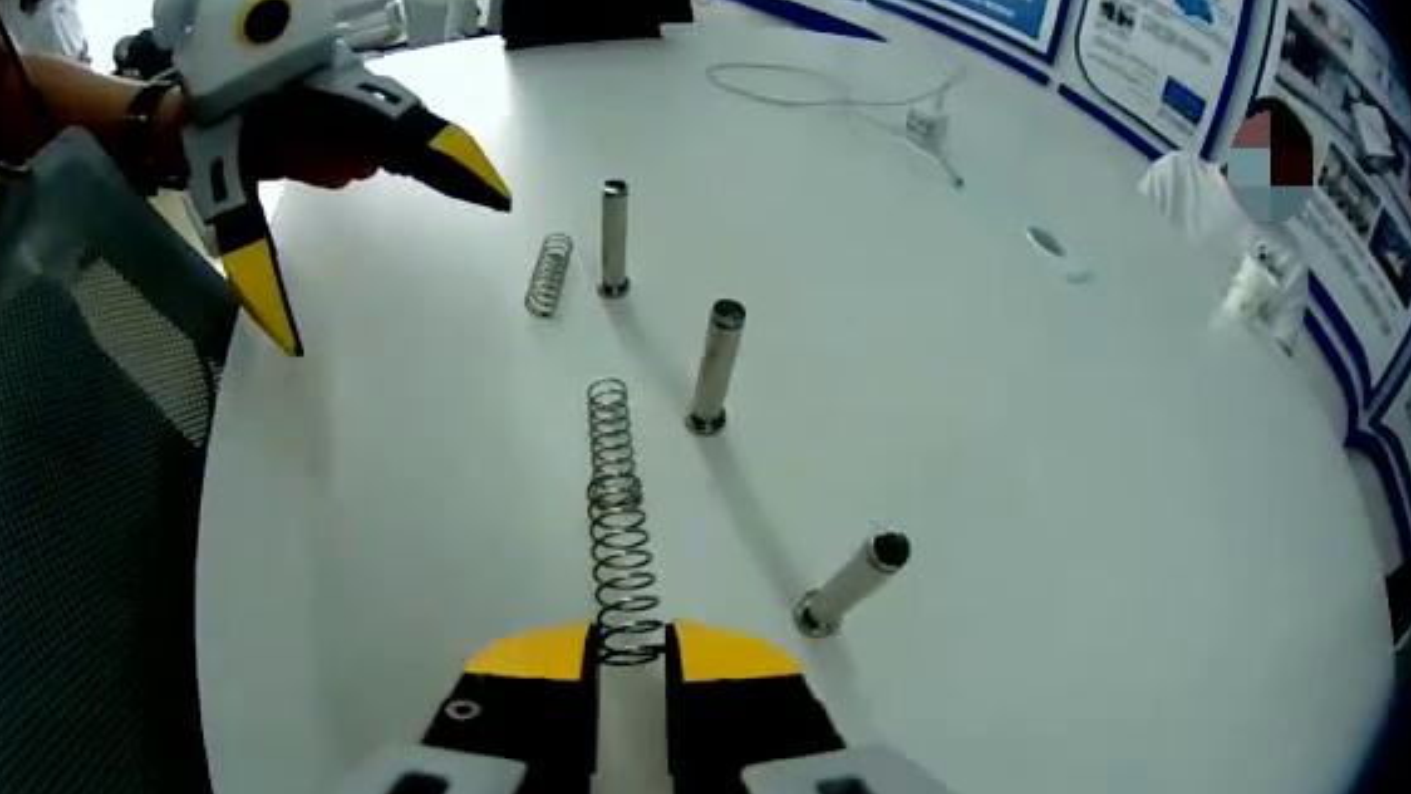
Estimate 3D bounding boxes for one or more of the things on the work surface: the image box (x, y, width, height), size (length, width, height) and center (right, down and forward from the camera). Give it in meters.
- silver metal pin: [793, 533, 118, 105], [0.013, 0.011, 0.058], [0.041, 0.057, 0.143] m
- silver metal pin: [685, 299, 61, 136], [0.014, 0.009, 0.058], [0.004, -0.007, 0.189] m

